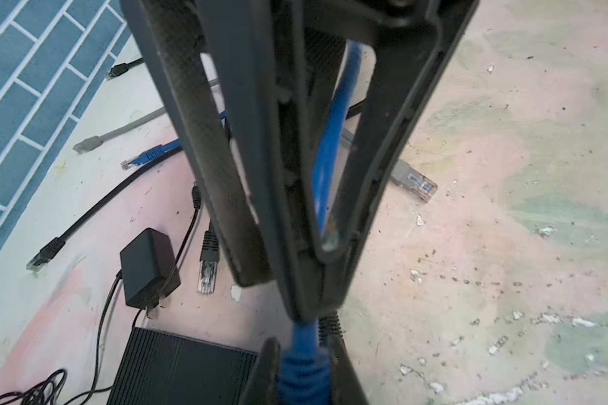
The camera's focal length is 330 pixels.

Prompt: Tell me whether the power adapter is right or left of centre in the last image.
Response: Left.

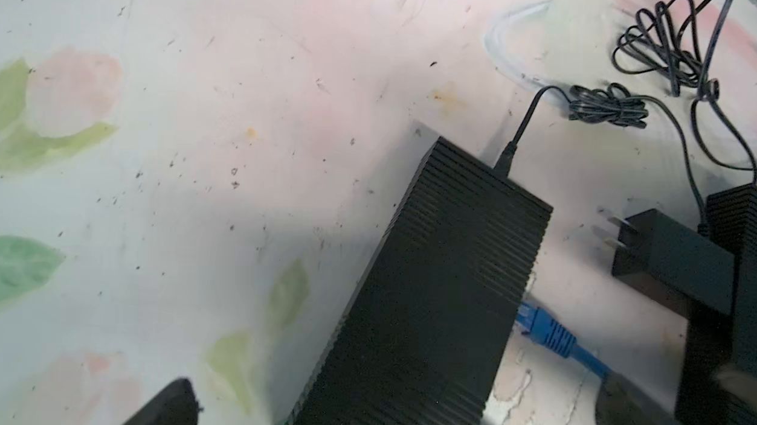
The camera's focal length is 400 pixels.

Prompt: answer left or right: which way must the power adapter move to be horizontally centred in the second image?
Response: Left.

